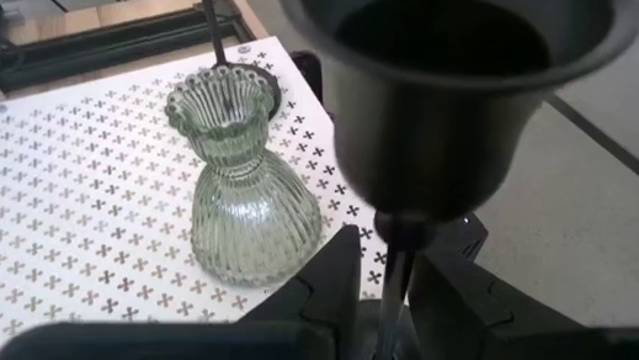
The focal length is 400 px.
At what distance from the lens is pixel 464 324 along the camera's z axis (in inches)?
2.54

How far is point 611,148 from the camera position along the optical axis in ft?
4.529

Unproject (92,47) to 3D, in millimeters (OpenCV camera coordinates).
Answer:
(-308, -181, 562)

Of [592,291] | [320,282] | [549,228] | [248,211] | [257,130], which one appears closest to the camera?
[320,282]

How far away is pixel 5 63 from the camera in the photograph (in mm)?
532

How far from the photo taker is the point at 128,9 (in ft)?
2.073

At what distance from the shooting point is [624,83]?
5.255 ft

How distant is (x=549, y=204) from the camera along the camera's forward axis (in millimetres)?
1255

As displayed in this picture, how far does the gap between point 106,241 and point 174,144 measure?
6.9 cm

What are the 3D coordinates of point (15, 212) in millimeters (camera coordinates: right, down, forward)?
(-163, 17, 224)

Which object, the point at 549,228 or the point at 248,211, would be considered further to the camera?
the point at 549,228

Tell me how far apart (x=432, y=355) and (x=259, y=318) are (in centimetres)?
4.1

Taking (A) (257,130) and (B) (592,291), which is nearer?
(A) (257,130)

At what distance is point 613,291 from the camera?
1.069m

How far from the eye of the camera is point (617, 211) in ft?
4.015

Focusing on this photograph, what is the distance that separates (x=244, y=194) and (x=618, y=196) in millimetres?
1500

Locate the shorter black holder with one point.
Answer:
[456,62]

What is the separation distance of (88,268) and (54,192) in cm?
5.8
